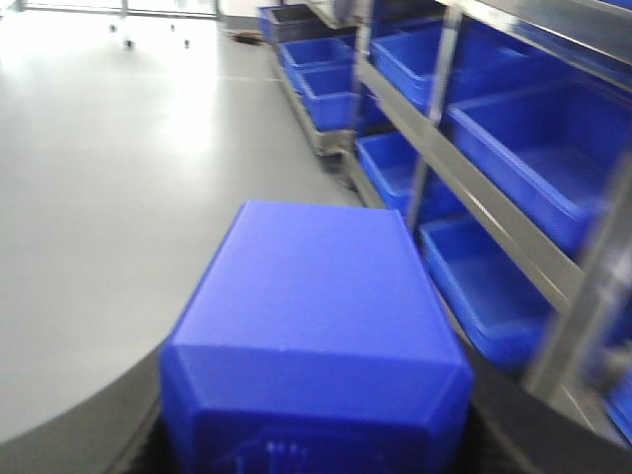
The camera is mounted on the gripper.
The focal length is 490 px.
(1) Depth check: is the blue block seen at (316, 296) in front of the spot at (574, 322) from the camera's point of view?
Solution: Yes
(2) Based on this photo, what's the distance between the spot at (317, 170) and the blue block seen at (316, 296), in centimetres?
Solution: ~226.8 centimetres
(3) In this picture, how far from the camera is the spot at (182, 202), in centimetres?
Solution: ~201.8 centimetres
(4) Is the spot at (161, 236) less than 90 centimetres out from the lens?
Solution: No
